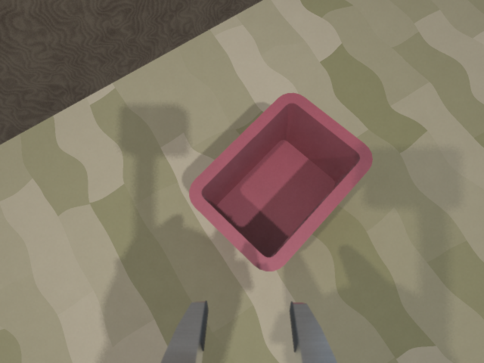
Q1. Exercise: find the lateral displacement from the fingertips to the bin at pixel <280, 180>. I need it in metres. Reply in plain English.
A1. 0.025 m to the right, roughly.

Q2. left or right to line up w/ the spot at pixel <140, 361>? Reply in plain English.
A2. From what I can see, left.

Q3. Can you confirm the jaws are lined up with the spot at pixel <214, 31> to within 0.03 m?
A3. no

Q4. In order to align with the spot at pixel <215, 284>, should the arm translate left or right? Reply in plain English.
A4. Going by the photo, left.

